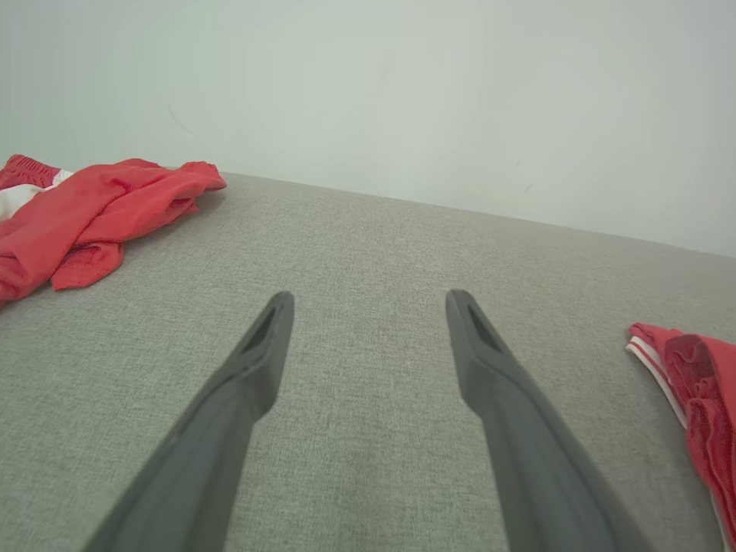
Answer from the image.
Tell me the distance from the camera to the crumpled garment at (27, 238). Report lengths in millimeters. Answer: 242
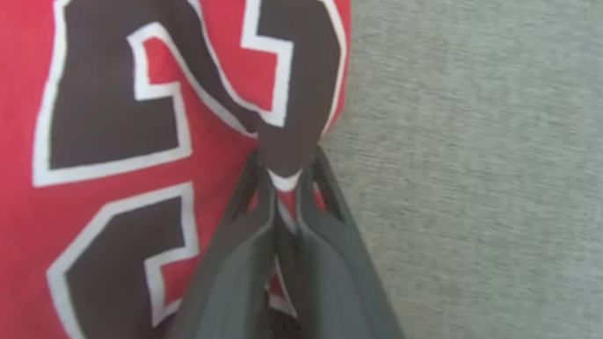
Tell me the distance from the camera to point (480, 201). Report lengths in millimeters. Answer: 132
